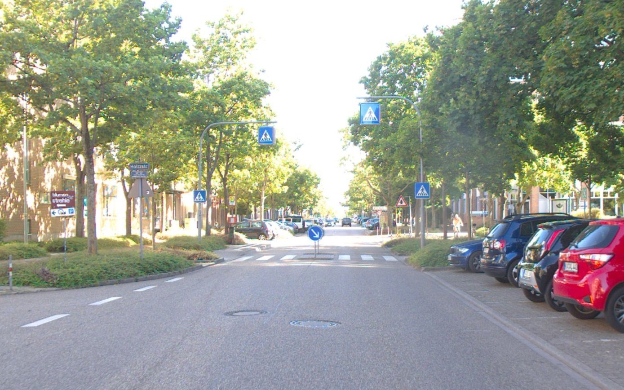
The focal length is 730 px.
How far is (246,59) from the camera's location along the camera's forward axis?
39.8 m

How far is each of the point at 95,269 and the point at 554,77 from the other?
12.9 m

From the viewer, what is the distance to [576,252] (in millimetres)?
10177

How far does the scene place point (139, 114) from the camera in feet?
79.7

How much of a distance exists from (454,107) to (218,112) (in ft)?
78.9

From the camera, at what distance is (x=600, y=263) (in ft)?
31.9

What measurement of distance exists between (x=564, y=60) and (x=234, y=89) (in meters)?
25.7

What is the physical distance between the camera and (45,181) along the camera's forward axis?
4334cm

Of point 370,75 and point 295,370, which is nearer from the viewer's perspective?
point 295,370

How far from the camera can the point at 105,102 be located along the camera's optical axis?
23375 millimetres

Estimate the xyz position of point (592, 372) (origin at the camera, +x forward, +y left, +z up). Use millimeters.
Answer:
(7173, -2842, -1715)

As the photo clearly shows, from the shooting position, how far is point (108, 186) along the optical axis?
54558 millimetres

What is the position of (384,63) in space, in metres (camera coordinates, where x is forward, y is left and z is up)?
(45.25, -4.55, 7.82)

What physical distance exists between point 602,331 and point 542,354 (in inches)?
71.5

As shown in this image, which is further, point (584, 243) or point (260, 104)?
point (260, 104)

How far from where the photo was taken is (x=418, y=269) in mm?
23589

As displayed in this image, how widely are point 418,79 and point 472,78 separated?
25.6 meters

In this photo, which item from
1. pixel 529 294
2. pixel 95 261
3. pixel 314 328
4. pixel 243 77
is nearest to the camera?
pixel 314 328

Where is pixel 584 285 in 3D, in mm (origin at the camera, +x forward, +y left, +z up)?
(9729, -3733, -1173)

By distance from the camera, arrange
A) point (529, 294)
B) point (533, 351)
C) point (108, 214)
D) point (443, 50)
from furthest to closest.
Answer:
point (108, 214), point (443, 50), point (529, 294), point (533, 351)

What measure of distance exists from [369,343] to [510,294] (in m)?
6.40

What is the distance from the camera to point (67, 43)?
22.2 m

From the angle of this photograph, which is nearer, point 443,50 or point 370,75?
point 443,50
